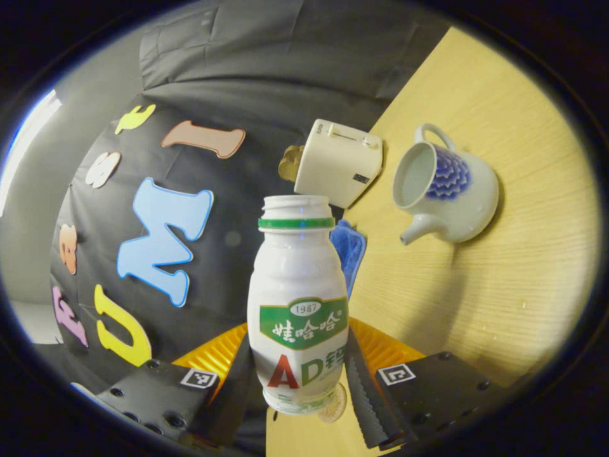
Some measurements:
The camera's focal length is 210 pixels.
The point at [135, 294] appears at a camera distance of 47 cm.
The point at [235, 326] appears at a camera distance of 52 cm.
The point at [257, 323] appears at a camera distance of 9 cm.
The point at [177, 237] appears at a camera distance of 53 cm.
The point at [281, 334] appears at a camera distance of 8 cm.
The point at [273, 252] appears at a camera distance of 9 cm.
The 3D distance between the point at [273, 252] and the point at [257, 323] comes to 4 cm.
